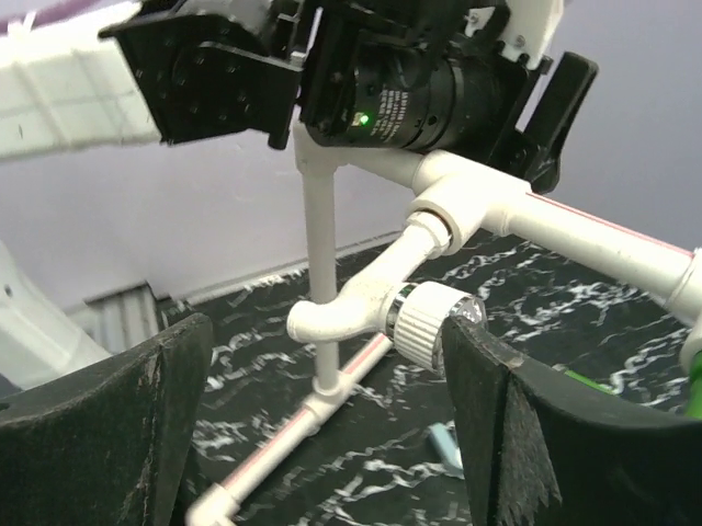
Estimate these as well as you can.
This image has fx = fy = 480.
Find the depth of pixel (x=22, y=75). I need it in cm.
21.7cm
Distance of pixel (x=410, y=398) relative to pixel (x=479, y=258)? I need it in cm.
30.6cm
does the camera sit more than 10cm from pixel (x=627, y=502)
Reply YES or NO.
NO
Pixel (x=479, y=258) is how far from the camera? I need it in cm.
81.0cm
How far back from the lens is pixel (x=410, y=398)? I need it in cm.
61.1cm
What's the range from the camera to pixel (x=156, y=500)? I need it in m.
0.105m
